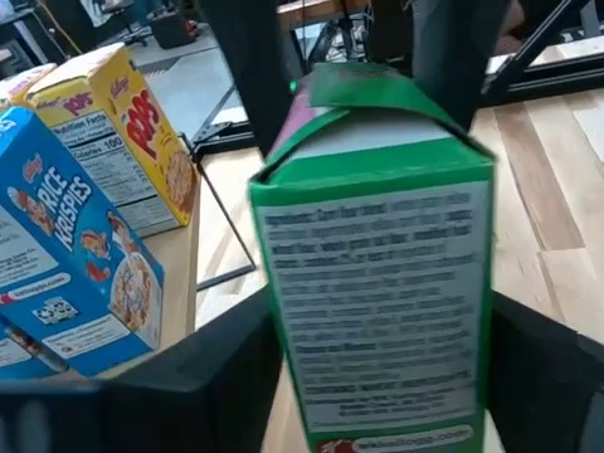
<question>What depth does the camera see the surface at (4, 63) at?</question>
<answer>About 136.7 in.</answer>
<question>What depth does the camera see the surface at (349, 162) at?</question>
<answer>About 2.6 in.</answer>
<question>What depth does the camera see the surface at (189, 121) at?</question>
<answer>About 134.7 in.</answer>
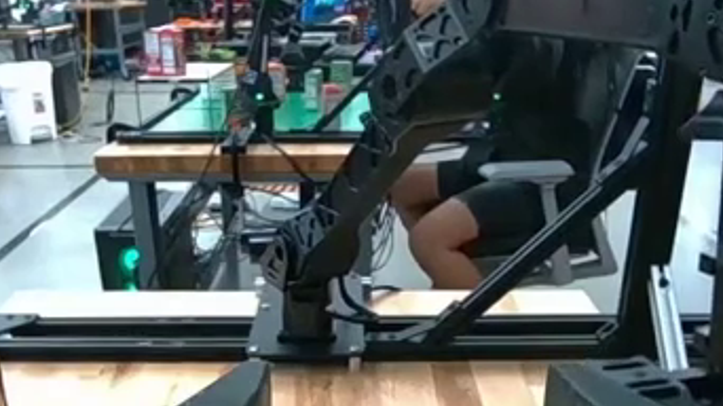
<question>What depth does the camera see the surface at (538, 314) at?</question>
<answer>About 31.9 in.</answer>
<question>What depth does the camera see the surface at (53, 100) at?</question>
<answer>About 214.0 in.</answer>
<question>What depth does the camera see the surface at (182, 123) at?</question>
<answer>About 81.3 in.</answer>
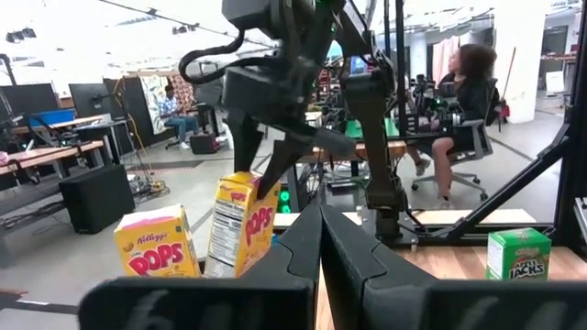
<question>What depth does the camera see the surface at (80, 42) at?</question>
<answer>About 178.4 in.</answer>
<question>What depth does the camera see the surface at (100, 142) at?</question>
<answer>About 137.4 in.</answer>
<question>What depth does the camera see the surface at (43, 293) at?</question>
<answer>About 84.8 in.</answer>
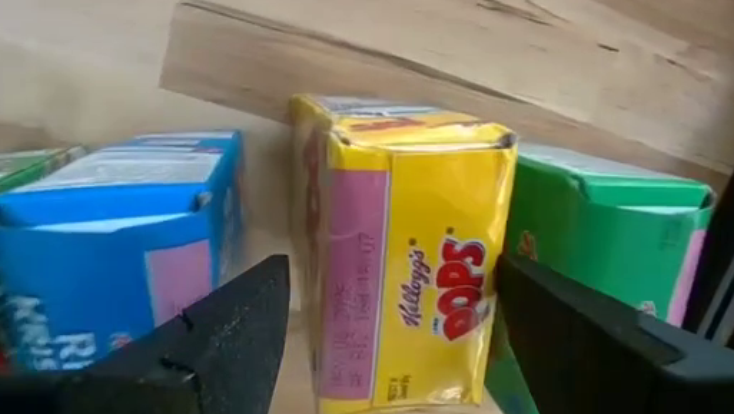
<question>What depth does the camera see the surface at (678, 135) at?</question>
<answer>About 9.9 in.</answer>
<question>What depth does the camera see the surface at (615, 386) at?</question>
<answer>About 2.6 in.</answer>
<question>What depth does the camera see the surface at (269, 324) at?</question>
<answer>About 3.5 in.</answer>
